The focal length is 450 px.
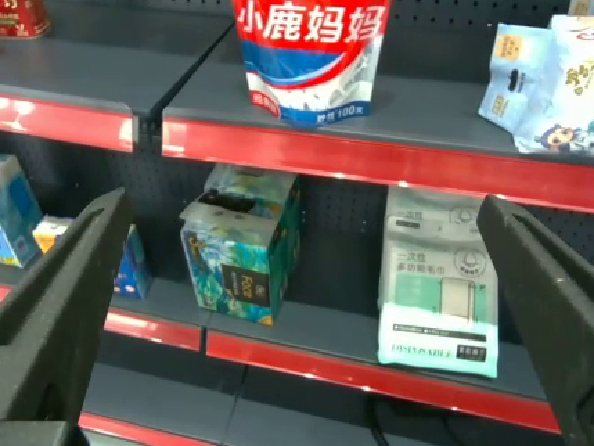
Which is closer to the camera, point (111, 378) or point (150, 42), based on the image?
point (150, 42)

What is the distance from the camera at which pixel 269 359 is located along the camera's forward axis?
687 mm

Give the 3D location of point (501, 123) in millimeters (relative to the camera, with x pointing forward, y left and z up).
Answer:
(452, -197, 95)

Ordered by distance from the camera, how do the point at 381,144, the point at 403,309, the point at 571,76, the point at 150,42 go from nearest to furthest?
the point at 571,76
the point at 381,144
the point at 150,42
the point at 403,309

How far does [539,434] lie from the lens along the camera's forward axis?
949mm

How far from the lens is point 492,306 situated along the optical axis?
68.2 centimetres

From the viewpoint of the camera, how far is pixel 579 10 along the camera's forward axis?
468 mm

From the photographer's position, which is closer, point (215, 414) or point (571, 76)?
point (571, 76)

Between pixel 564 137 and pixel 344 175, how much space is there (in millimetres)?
191

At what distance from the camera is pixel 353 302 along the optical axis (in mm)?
755

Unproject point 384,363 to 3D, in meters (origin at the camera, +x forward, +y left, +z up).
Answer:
(0.663, -0.125, -0.204)

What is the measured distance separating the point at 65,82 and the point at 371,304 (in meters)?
0.54

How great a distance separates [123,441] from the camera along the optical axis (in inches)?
38.33

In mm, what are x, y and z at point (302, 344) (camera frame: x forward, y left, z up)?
(688, -7, -184)

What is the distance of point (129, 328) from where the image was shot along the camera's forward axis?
0.70m

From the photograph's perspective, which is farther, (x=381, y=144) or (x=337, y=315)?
(x=337, y=315)

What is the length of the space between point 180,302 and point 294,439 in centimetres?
40.2

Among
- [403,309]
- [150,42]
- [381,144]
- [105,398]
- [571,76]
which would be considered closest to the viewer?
[571,76]

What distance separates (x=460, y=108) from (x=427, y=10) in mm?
212

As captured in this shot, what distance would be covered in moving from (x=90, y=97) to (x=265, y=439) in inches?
28.86

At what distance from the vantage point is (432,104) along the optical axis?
48.7 centimetres

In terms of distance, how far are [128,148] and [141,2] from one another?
33.0cm

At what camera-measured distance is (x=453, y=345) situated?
2.189 ft
